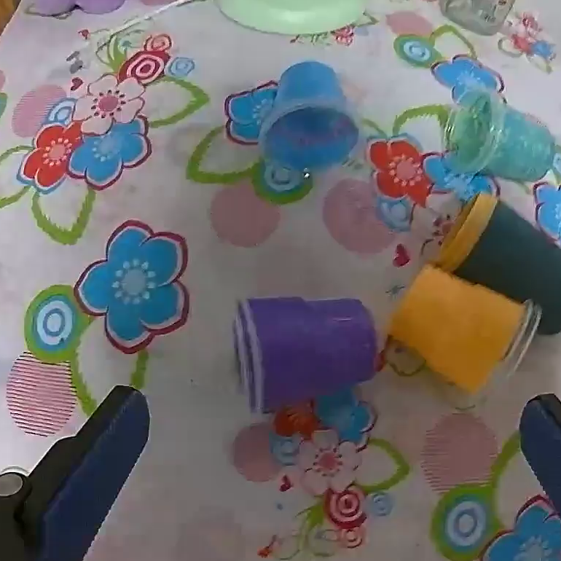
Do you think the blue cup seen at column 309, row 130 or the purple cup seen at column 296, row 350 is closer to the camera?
purple cup
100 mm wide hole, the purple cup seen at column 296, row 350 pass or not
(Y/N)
Y
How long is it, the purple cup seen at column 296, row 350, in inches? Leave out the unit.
3.1
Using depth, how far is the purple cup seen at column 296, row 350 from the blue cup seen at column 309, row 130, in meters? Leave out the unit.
0.200
